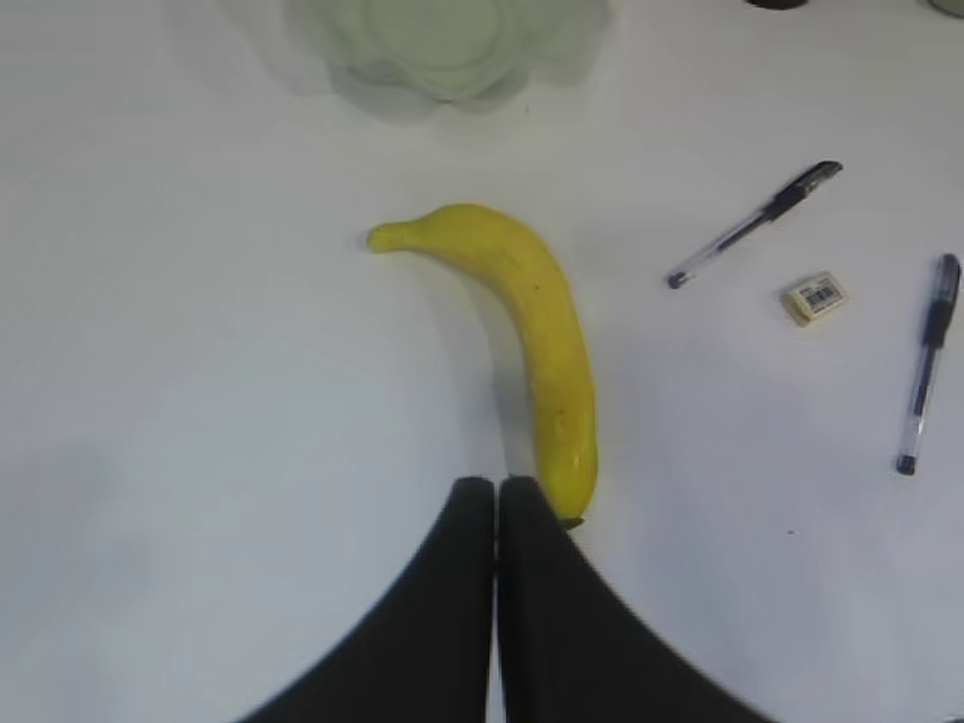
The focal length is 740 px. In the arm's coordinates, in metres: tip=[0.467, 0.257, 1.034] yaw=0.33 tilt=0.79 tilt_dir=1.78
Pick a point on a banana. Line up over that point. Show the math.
Banana: pixel (532, 323)
Spot straight below the gripper: (422, 617)
Offset right in the image ≈ 0.050 m
Offset up in the image ≈ 0.143 m
Image right, in the arm's axes = (cos(yaw), sin(yaw)) = (cos(0.33), sin(0.33)) = (0.946, 0.324)
Image up, in the arm's axes = (-sin(yaw), cos(yaw)) = (-0.324, 0.946)
Move = offset right · image right + offset up · image up = 0.050 · (0.946, 0.324) + 0.143 · (-0.324, 0.946) = (0.001, 0.151) m
Target = tip + move = (0.467, 0.257) + (0.001, 0.151) = (0.468, 0.408) m
Distance to move = √(0.001² + 0.151²) = 0.151 m
Lined up already (within 0.02 m)? 0.151 ≥ 0.02, so no
